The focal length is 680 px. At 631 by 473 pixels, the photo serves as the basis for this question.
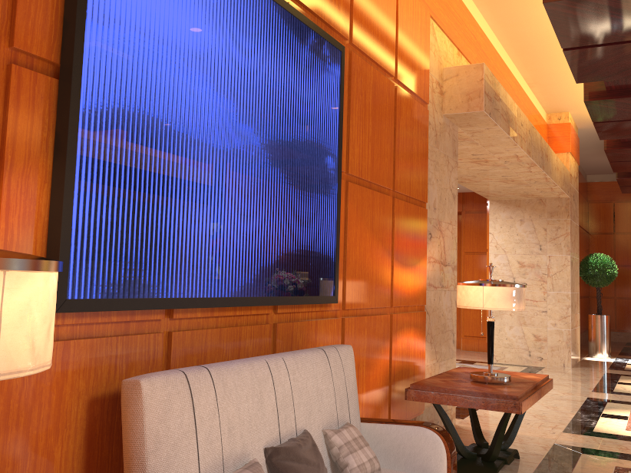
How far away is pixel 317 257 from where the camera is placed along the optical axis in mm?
3545

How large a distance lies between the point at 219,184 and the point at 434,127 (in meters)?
3.42

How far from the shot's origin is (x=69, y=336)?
2130 mm

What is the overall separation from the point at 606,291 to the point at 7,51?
17566mm

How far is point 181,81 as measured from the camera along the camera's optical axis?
2514 millimetres

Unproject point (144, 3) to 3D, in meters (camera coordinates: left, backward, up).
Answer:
(0.60, -2.32, 0.81)

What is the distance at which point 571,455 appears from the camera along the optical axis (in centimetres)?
531

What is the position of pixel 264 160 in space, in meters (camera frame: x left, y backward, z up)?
(0.23, -3.06, 0.35)

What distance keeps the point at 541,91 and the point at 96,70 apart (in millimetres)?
9281

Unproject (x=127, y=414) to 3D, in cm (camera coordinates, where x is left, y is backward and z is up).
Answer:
(57, -207, -54)

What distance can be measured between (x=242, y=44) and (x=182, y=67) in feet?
1.52

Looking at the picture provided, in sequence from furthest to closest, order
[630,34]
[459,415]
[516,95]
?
[516,95]
[459,415]
[630,34]

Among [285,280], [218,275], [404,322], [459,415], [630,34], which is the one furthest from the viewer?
[459,415]

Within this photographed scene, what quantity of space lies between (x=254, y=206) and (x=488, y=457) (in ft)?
8.69

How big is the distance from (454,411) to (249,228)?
13.1ft

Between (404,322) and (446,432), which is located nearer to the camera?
(446,432)

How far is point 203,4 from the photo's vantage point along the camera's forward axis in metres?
2.63

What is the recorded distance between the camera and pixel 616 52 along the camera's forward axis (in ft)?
19.3

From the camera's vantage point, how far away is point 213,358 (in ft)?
9.19

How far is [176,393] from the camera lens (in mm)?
2177

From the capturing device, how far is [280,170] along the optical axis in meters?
3.19

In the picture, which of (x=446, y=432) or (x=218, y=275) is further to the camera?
(x=446, y=432)

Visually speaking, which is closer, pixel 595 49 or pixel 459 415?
pixel 595 49
